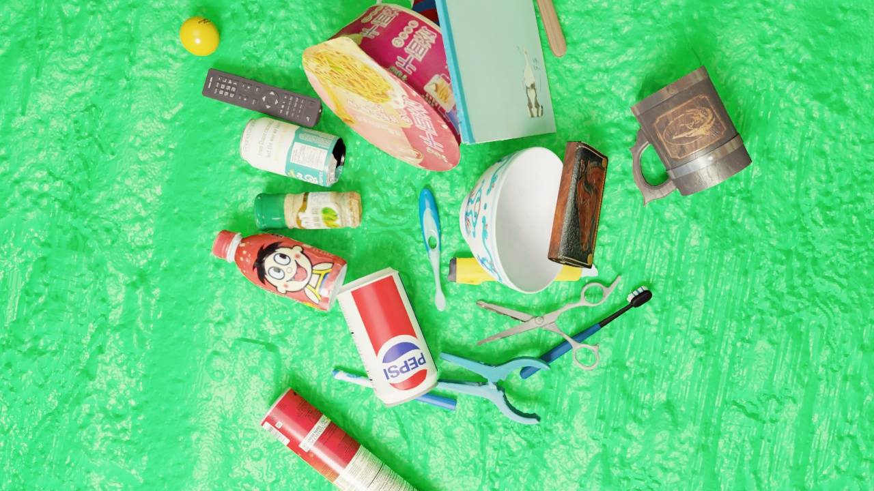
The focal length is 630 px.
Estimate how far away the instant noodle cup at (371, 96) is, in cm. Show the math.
Opposite edges: (394, 4), (394, 157)
Real size across the line of sight: about 15.0 cm
Size in pixels = 157 - 4 = 153 px
Distance = focal length * real size / size in pixels = 630 * 15.0 / 153 = 61.8 cm
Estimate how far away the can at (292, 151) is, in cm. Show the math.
Opposite edges: (241, 137), (344, 165)
Real size across the line of sight: about 11.3 cm
Size in pixels = sqrt((344 - 241)^2 + (165 - 137)^2) = 107 px
Distance = focal length * real size / size in pixels = 630 * 11.3 / 107 = 66.5 cm
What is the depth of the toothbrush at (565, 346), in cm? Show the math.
Opposite edges: (520, 376), (649, 290)
Real size across the line of sight: about 16.9 cm
Size in pixels = sqrt((649 - 520)^2 + (376 - 290)^2) = 155 px
Distance = focal length * real size / size in pixels = 630 * 16.9 / 155 = 68.7 cm
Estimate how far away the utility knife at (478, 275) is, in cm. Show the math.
Opposite edges: (449, 265), (595, 276)
Real size across the line of sight: about 15.9 cm
Size in pixels = sqrt((595 - 449)^2 + (276 - 265)^2) = 146 px
Distance = focal length * real size / size in pixels = 630 * 15.9 / 146 = 68.6 cm
